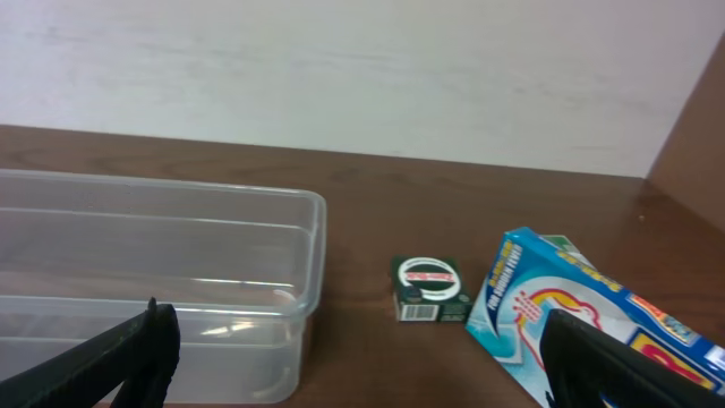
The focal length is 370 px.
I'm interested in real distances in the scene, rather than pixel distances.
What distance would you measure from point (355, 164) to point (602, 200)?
380 millimetres

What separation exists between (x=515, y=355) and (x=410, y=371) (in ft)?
0.26

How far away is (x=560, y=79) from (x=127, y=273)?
0.61m

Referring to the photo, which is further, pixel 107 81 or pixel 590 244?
pixel 107 81

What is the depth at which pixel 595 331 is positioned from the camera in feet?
0.26

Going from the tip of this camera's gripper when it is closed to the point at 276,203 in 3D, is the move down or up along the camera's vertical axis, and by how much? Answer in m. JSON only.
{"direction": "up", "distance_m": 0.034}

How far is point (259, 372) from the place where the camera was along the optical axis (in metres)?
0.23

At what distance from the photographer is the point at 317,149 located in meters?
0.60

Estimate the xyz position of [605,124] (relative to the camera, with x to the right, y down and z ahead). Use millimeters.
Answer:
(395, -126, 584)

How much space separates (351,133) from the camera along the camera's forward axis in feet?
1.92

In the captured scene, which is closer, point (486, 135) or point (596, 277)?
point (596, 277)

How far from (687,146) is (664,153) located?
0.04m

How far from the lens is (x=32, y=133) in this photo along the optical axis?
563mm

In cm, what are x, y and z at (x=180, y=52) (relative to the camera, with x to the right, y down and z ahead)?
(-25.1, -21.0, 51.2)

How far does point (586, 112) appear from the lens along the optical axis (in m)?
0.57

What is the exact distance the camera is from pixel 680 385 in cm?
6.0

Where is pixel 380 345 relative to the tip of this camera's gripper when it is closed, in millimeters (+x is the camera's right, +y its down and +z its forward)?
(17, 80, 201)

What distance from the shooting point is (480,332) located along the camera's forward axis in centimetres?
30.3

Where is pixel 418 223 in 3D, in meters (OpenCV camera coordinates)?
(0.073, 0.026, 0.451)

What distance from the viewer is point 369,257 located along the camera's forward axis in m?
0.39

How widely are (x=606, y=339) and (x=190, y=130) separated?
61.0 centimetres

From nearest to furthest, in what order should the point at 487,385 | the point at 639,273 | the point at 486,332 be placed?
the point at 487,385, the point at 486,332, the point at 639,273

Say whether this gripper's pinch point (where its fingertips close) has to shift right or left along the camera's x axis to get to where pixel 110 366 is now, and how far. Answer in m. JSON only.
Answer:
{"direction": "left", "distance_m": 0.048}

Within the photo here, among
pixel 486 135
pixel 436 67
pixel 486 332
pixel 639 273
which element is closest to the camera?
pixel 486 332

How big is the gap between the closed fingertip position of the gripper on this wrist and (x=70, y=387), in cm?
5.9

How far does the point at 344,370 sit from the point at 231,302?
0.384 feet

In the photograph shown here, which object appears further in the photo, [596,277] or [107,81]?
[107,81]
